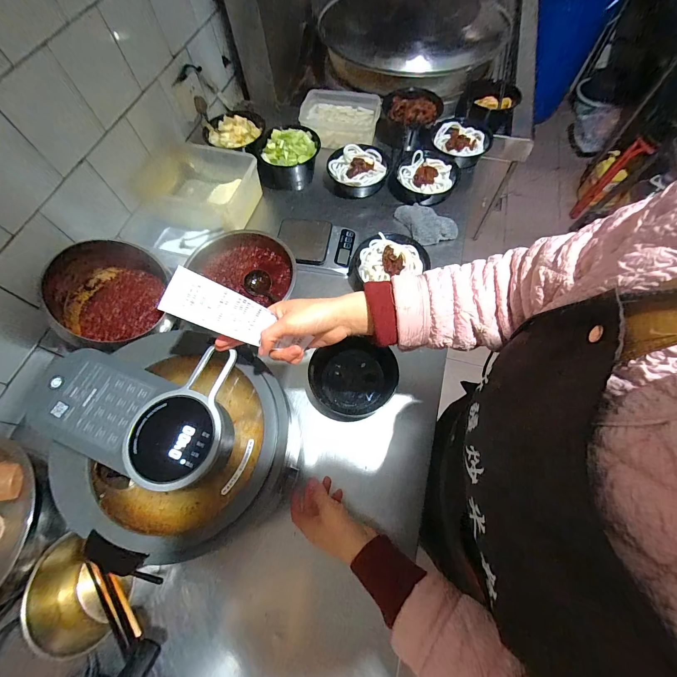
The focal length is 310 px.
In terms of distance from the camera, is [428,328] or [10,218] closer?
[428,328]

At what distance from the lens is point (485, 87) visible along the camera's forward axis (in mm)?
1104

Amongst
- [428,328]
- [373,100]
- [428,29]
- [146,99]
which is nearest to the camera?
[428,328]

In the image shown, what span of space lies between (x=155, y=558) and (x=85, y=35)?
935 millimetres

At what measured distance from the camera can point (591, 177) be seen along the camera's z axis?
1969 mm

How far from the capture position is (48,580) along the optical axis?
0.45m

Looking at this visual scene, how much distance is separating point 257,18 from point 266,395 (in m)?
1.19

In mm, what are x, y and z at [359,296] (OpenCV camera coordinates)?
(27, -53, 393)

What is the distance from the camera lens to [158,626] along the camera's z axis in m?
0.49

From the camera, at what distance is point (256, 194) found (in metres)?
0.84

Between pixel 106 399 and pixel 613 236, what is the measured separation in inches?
22.65

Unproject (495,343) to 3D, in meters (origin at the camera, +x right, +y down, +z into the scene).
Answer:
(0.190, 0.006, 0.378)

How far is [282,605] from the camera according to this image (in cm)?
49.4

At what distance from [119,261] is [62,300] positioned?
0.13 meters

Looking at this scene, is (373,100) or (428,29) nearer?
(373,100)

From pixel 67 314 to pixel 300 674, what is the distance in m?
0.74

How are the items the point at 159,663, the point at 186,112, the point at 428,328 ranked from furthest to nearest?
the point at 186,112 > the point at 159,663 > the point at 428,328

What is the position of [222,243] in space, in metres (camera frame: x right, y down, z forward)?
(-0.270, -0.221, 0.726)

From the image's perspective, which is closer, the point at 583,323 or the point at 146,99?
the point at 583,323

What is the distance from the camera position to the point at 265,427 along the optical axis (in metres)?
0.45

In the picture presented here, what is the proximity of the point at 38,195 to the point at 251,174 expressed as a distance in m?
0.43

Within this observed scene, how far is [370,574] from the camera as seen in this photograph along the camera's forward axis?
382 mm

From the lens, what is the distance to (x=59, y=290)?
60.4 cm
